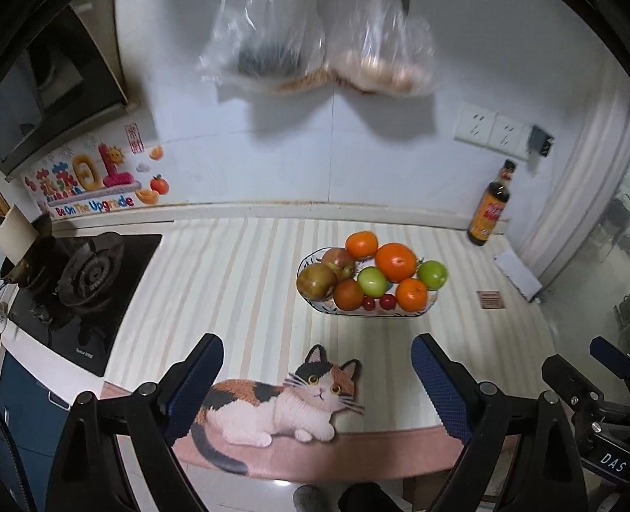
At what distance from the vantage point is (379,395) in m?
0.341

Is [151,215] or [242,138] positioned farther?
[151,215]

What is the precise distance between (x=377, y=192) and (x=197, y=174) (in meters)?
0.425

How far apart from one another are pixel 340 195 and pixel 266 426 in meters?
0.493

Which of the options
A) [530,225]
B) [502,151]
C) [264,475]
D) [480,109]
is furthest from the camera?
[530,225]

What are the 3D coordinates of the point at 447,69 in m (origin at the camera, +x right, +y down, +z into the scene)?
(0.242, -0.348, 0.322)

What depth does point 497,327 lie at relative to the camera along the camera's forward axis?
409mm

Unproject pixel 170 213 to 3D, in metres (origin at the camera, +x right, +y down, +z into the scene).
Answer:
(-0.395, -0.119, 0.600)

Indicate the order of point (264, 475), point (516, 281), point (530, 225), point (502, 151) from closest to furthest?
1. point (264, 475)
2. point (502, 151)
3. point (516, 281)
4. point (530, 225)

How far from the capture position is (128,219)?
608mm

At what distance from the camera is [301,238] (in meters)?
0.569

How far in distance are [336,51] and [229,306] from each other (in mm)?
477

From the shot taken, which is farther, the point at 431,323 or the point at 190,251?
the point at 190,251

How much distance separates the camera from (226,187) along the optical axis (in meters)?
0.563

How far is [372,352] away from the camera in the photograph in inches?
15.39

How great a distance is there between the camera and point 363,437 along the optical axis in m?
0.296

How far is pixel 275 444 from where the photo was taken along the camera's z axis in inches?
11.32

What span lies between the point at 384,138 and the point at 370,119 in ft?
0.171

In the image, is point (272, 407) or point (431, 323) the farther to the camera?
point (431, 323)

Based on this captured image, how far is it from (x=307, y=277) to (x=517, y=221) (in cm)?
65.0

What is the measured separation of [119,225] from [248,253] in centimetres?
48.1

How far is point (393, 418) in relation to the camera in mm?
314

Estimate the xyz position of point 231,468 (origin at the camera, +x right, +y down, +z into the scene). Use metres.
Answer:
(-0.122, 0.307, 0.255)
